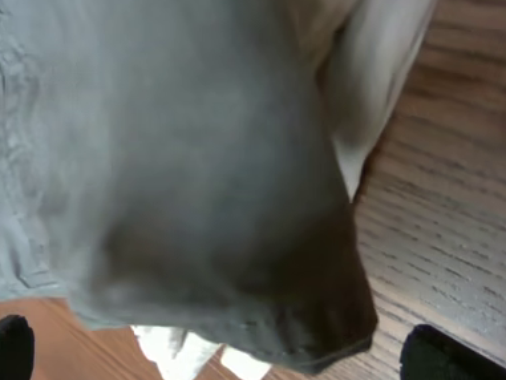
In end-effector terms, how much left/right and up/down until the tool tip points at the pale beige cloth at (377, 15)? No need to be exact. 5cm right; 6cm up
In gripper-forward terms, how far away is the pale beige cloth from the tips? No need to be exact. 6cm
